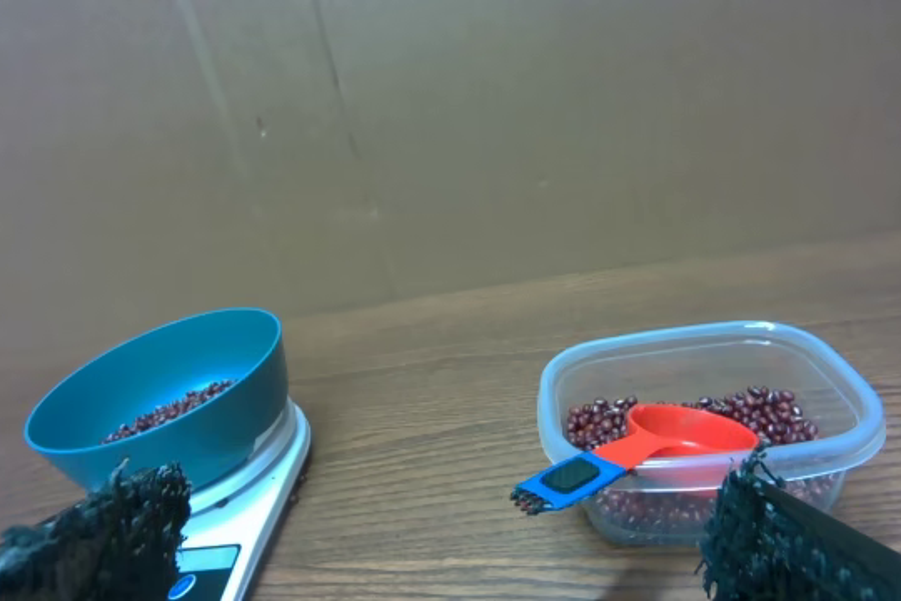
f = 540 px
how much further does the gripper need to advance to be level with the bowl at (219, 344)
Use cm. Use a full sentence.

For the fingertips to be even with the bowl at (219, 344), the arm must advance 31.6 centimeters.

Looking at this frame, how far are the fingertips from the scoop at (671, 431), in cm? Use a full sentence.

The scoop at (671, 431) is located 22.1 centimeters from the end effector's fingertips.

How far above or below the gripper's pointing line does the white scale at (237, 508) sit in the in-hand camera, in cm? Use a full sentence.

In the gripper's frame, the white scale sits relative to its pointing line, up or down, at 19.7 centimeters down.

Give the depth of the white scale relative to the camera. Use cm. Use a full sentence.

Relative to the camera, the white scale sits at a depth of 34.8 centimeters.

Is the white scale leftward or rightward of the gripper? Use a full sentence.

From the hand's current position, the white scale is to the left.

How far should the hand move laterally to line up with the bowl at (219, 344), in cm? Use a full sentence.

Taken left-right from the claw, the bowl at (219, 344) is located 19.6 centimeters to the left.

